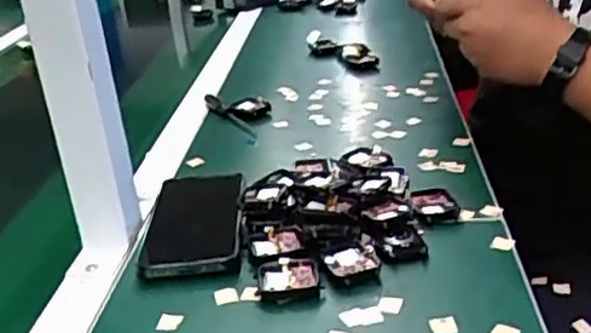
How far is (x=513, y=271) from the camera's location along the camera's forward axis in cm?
52.0

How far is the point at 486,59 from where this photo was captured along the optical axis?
2.404 feet

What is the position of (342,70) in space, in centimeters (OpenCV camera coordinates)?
(6.7, -13.6, 101.9)

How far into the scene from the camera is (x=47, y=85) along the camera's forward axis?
530mm

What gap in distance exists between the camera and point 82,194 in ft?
1.862

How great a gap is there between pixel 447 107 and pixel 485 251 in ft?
1.116

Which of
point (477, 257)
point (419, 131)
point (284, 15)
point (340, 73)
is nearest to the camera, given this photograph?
point (477, 257)

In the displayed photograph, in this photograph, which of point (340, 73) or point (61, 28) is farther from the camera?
point (340, 73)

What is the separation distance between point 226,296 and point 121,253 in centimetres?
12.5

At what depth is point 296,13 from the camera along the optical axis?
4.869ft

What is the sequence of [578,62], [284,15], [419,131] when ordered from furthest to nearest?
[284,15] → [419,131] → [578,62]

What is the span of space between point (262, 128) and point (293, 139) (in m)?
0.050

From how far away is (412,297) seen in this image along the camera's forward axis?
1.617ft

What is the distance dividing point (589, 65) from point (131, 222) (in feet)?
1.410

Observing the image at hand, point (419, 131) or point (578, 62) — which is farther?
point (419, 131)

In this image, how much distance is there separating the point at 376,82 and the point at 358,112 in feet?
0.387

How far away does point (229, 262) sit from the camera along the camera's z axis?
0.532 meters

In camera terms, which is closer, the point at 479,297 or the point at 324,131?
the point at 479,297

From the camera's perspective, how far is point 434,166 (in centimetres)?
69.0

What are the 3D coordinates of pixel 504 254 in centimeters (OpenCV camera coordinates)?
(15.8, 6.7, 54.0)

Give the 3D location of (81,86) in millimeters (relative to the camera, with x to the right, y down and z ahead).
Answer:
(-156, -58, 525)

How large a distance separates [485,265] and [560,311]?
23.0cm

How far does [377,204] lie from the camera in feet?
1.900
